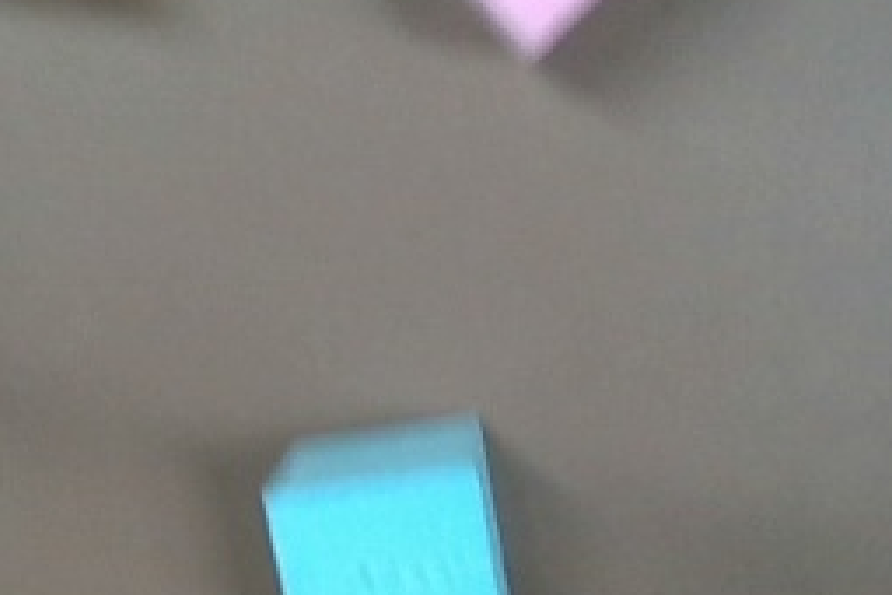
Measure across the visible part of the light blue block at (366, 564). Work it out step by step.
True size ~ 6.2 cm
Edge pixels: (278, 578), (499, 543)
Apparent size = sqrt((499 - 278)**2 + (578 - 543)**2) = 224 px
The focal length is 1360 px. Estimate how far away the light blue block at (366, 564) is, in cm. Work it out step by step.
Distance from the camera = focal length * true size / apparent size = 1360 * 6.2 / 224 = 37.6 cm
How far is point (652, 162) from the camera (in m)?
0.403
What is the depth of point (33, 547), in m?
0.448
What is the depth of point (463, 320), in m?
0.419
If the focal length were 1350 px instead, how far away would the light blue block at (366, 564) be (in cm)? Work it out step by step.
Distance from the camera = focal length * true size / apparent size = 1350 * 6.2 / 224 = 37.4 cm
